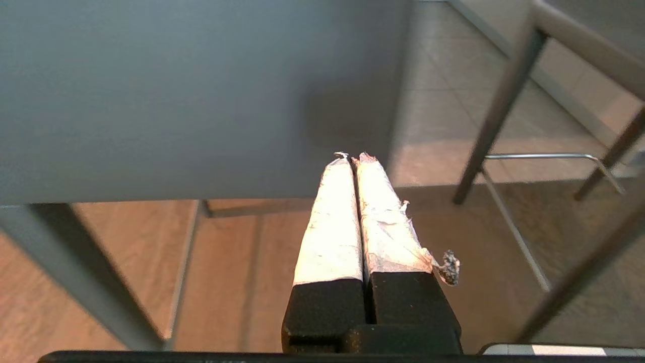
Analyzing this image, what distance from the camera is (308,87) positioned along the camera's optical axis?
0.678 feet

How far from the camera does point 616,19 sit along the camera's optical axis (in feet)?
1.671

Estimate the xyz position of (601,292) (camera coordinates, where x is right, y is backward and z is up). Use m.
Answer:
(0.695, -0.813, -0.267)

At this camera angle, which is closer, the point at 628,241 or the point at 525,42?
the point at 628,241

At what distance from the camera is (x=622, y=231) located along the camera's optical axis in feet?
1.521

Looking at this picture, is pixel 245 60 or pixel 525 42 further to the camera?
pixel 525 42

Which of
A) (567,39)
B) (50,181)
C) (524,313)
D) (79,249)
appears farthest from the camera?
(524,313)

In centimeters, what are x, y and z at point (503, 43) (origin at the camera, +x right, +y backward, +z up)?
(94.4, -171.7, 75.5)

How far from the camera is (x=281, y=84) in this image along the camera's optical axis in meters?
0.205

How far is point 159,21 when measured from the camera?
0.570 feet

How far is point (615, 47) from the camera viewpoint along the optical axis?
45.5 centimetres

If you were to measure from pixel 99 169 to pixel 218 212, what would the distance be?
74.2 cm

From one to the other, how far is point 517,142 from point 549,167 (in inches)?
6.04

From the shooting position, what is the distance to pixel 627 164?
3.716 ft

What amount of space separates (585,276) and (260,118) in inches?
24.06

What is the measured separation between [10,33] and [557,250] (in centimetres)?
111.9

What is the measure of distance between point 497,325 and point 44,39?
90.7cm

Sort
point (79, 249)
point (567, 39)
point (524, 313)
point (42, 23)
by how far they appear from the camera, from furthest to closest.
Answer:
1. point (524, 313)
2. point (567, 39)
3. point (79, 249)
4. point (42, 23)

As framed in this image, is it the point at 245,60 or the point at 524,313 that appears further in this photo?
the point at 524,313

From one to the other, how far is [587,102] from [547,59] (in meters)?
0.317

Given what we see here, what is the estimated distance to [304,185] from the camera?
0.273 metres

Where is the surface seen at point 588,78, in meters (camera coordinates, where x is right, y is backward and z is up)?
(0.992, -1.220, 0.405)

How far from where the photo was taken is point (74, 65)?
0.624ft
